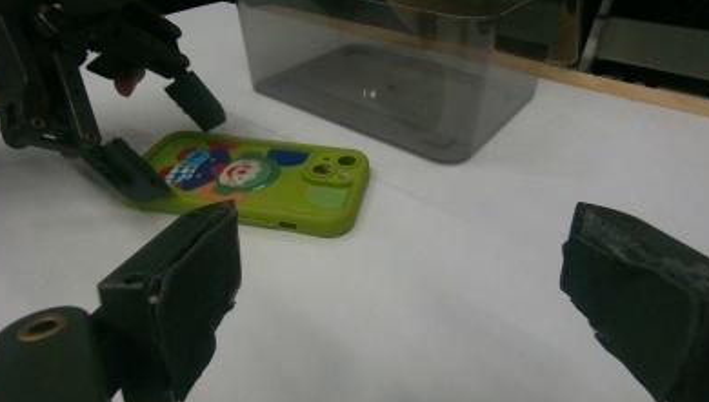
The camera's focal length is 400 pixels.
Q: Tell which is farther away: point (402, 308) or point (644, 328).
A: Point (402, 308).
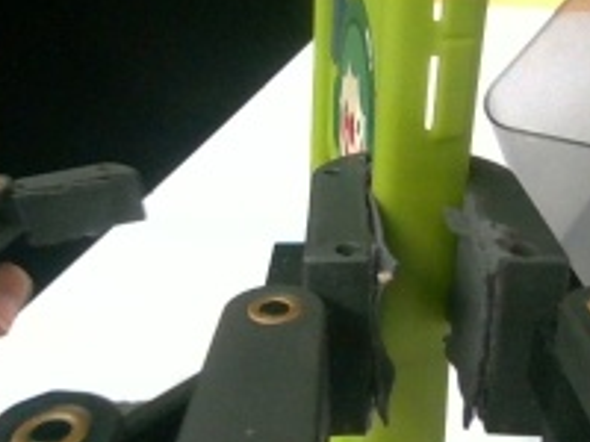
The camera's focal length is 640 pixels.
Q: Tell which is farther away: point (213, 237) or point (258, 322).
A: Point (213, 237).
